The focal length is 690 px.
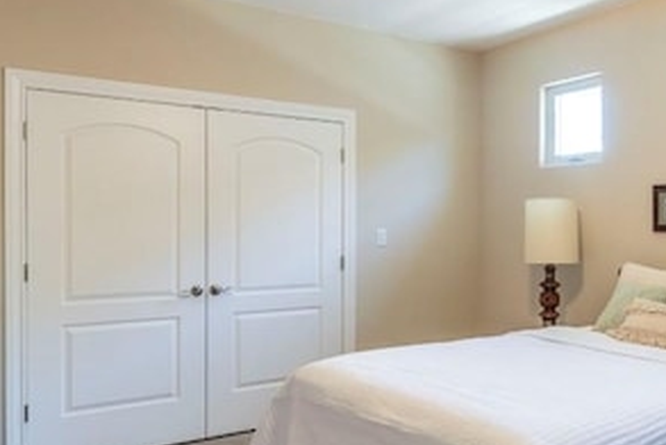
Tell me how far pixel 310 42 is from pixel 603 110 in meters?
1.90

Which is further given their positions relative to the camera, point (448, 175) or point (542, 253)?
point (448, 175)

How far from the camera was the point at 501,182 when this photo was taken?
4919mm

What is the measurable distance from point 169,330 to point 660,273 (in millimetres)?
2716

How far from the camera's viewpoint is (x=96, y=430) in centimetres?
398

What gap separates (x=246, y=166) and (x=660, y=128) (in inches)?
96.2

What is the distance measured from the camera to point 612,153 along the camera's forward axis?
3947 millimetres

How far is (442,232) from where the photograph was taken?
4983mm

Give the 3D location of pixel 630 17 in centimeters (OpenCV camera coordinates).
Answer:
(176, -122, 383)

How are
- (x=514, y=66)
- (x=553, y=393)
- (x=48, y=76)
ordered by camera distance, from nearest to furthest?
(x=553, y=393) → (x=48, y=76) → (x=514, y=66)

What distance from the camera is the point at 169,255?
412 centimetres

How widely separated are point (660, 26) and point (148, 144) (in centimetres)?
294

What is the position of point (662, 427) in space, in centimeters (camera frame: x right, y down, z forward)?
(93, 58, 182)

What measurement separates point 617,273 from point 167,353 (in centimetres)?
264

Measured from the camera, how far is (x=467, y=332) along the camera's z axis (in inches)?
199

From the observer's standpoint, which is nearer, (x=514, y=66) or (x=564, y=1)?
(x=564, y=1)

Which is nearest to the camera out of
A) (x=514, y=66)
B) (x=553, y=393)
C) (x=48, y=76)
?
(x=553, y=393)

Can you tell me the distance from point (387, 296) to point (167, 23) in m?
2.19

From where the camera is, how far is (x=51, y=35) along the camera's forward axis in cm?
386

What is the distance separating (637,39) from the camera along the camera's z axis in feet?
12.4

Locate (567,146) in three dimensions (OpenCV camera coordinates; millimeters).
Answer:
(1583, -515, 4445)

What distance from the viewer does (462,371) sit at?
8.22ft
